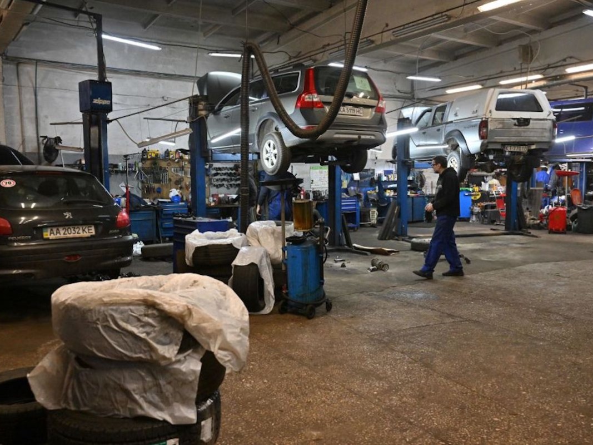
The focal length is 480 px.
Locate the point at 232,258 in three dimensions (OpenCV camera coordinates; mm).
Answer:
(-683, 389, 5134)

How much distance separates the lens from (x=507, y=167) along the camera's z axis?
34.9 feet

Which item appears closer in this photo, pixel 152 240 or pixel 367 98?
pixel 367 98

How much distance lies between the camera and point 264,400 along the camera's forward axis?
113 inches

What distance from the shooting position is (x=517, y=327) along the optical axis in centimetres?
423

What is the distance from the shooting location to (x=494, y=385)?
120 inches

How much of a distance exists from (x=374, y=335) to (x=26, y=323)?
10.5 ft

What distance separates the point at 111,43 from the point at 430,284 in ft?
35.9

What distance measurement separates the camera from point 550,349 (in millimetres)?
3685

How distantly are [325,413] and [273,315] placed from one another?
2064mm

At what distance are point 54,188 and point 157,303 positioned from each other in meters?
3.65

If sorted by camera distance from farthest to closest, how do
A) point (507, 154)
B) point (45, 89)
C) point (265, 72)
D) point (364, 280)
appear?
point (45, 89), point (507, 154), point (364, 280), point (265, 72)

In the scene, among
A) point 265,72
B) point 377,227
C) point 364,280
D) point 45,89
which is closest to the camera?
point 265,72

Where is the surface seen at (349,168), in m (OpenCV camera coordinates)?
(0.88, -0.90, 7.93)

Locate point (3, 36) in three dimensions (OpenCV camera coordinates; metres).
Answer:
(-5.80, -3.68, 9.55)

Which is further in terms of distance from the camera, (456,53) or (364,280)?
(456,53)

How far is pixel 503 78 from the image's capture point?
16.0 m

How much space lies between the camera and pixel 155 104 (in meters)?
13.4

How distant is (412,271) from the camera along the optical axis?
23.2 feet

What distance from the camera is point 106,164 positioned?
7.05m

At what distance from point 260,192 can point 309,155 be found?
3.96 feet

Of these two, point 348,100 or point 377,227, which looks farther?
point 377,227

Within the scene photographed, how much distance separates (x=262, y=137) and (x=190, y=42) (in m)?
8.05
